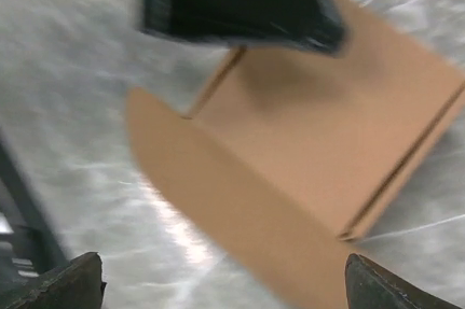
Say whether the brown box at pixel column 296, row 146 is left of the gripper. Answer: No
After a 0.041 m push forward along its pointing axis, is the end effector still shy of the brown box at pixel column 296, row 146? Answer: Yes
